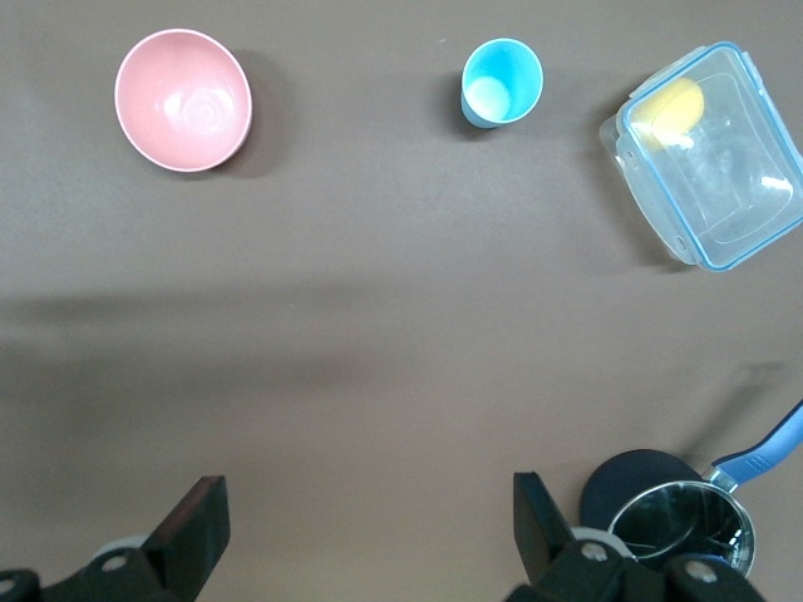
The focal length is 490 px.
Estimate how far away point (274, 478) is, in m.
0.598
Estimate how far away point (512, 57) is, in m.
0.475
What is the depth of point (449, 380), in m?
0.581
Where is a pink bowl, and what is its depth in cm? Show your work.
Location: (182, 93)
Opposite edges: (136, 147), (230, 53)
Span in the image = √((230 − 136)² + (147 − 53)²) = 133 px
Real span ≈ 13.3 cm
Distance from the camera = focal length × real span ÷ span in the image = 490 × 13.3 ÷ 133 = 49.0 cm
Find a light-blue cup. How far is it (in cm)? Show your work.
Location: (503, 74)
Opposite edges: (502, 39), (502, 124)
Span in the image = 124 − 39 = 85 px
Real span ≈ 8.9 cm
Distance from the camera = focal length × real span ÷ span in the image = 490 × 8.9 ÷ 85 = 51.3 cm
